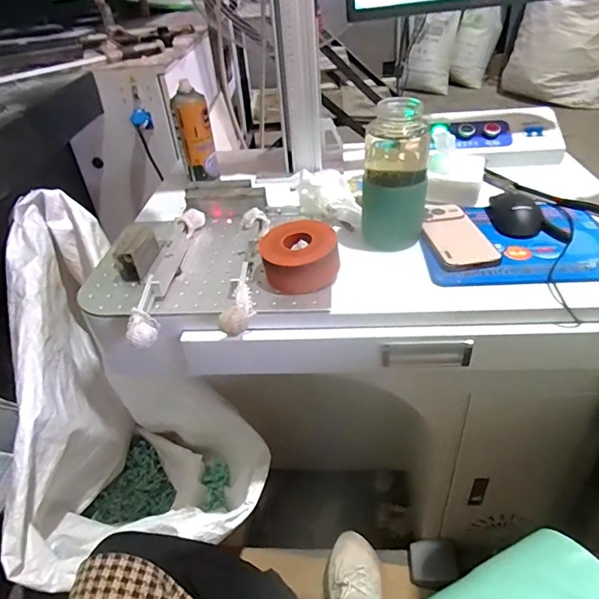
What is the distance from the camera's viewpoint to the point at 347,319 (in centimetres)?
56.0

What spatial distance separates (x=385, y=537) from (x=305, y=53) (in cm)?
97.7

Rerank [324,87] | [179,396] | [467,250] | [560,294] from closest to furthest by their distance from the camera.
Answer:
[560,294]
[467,250]
[179,396]
[324,87]

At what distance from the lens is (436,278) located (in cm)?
59.0

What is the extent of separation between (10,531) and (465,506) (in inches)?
27.64

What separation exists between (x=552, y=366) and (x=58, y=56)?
154.3cm

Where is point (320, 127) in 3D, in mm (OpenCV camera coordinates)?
(38, -314, 843)

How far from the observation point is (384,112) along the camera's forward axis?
0.584m

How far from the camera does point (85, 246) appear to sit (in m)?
1.003

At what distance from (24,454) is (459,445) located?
0.659 m

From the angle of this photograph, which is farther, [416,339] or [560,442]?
[560,442]

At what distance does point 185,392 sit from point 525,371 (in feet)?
1.815

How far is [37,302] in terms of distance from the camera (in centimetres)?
83.2

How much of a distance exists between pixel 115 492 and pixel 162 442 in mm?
140

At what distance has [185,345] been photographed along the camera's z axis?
0.585m

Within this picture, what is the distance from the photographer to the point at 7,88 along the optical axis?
116.7 centimetres

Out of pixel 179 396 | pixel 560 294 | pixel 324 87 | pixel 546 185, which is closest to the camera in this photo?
pixel 560 294

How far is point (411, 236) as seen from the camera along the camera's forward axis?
0.647m

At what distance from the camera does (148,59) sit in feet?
4.423

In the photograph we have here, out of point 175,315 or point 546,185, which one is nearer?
point 175,315

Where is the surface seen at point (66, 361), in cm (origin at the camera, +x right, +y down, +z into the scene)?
(-45.7, 12.1, 90.7)

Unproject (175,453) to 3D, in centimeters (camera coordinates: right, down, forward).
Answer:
(-27.7, 34.4, 103.1)
